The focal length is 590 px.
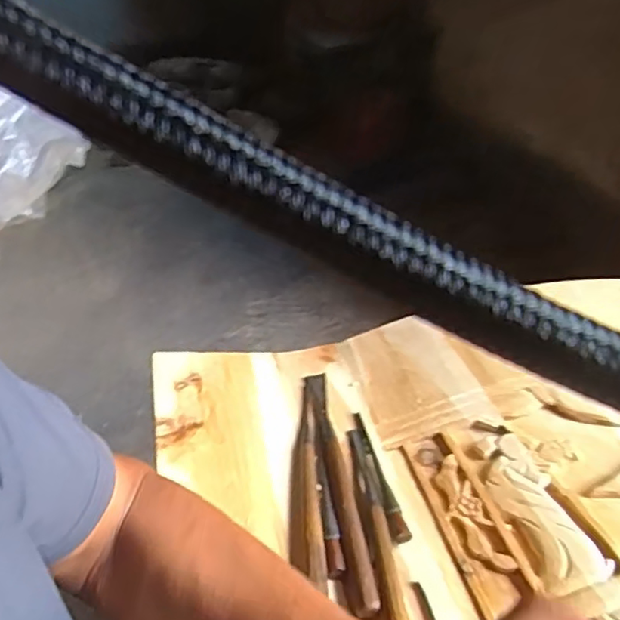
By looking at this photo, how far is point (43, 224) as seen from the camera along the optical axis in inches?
80.71

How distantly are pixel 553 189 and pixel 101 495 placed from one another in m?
1.768

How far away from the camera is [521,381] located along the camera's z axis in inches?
21.81

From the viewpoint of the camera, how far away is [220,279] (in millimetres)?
1797

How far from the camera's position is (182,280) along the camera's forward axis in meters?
1.817

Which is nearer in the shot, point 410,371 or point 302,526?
point 302,526

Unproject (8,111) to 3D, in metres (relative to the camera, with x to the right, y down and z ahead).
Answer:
(-0.599, -0.395, 1.182)

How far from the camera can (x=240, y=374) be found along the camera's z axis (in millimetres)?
627

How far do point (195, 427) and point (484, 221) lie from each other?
168.7 centimetres

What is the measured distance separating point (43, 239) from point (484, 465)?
1835 mm

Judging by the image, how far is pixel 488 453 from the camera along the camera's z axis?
1.668 ft

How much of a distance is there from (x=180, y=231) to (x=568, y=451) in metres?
1.677

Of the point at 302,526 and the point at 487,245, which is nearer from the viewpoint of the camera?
the point at 302,526

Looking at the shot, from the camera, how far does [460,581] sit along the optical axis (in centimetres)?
43.6

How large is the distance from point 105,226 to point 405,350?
5.548 ft

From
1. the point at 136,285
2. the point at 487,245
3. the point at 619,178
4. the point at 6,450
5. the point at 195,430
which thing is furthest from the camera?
the point at 487,245

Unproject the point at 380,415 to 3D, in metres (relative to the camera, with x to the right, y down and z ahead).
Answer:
(0.068, 0.102, 0.573)

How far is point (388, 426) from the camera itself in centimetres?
55.9

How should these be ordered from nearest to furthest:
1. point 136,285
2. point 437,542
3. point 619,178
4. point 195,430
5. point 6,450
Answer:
point 6,450 → point 437,542 → point 195,430 → point 619,178 → point 136,285

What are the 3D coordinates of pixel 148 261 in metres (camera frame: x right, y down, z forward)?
(-0.517, -0.155, 1.903)

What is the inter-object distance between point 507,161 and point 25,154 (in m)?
1.479

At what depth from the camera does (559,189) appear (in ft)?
5.825

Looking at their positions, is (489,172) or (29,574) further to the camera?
(489,172)
